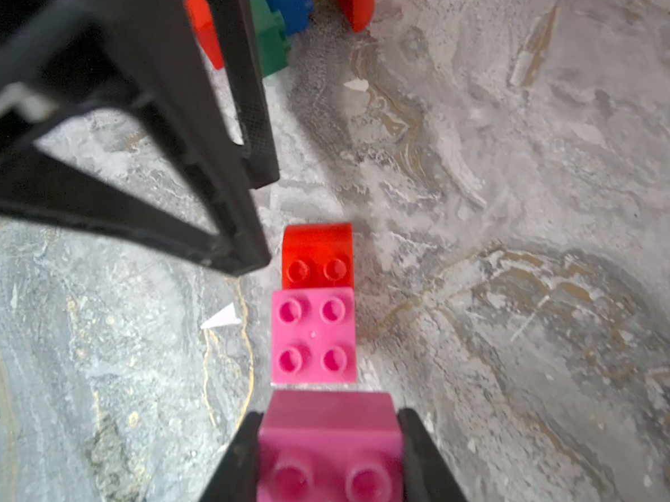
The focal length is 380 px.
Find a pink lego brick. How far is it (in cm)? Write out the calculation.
Pixel: (311, 312)
Edges: (272, 336), (355, 334)
Span in pixels = sqrt((355 - 272)^2 + (336 - 334)^2) = 83 px
Actual span: about 3.1 cm
Distance = focal length * actual span / span in pixels = 380 * 3.1 / 83 = 14.2 cm
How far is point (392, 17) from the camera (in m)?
0.21
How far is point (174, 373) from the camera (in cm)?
18.1
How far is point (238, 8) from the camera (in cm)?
10.4
